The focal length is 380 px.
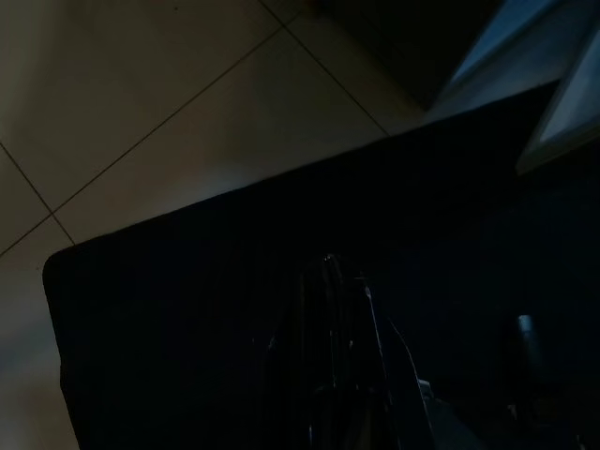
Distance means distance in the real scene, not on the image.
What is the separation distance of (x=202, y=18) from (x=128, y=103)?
0.243 meters

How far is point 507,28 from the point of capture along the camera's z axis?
612 mm

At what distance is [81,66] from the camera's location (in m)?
0.811

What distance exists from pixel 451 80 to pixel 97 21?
2.495ft

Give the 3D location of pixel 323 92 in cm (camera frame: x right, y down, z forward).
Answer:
(3.8, -27.0, 75.4)

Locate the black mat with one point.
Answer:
(187, 357)

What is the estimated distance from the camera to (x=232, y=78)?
2.550 feet

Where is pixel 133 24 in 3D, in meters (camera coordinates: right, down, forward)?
(-0.378, -0.443, 0.812)

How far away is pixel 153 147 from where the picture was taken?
770mm

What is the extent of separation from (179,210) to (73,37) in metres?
0.478

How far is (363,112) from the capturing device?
0.739 metres

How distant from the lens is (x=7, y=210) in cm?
76.7

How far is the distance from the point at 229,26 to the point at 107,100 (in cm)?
30.6

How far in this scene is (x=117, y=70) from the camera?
80.2 cm

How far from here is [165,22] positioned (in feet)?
2.644
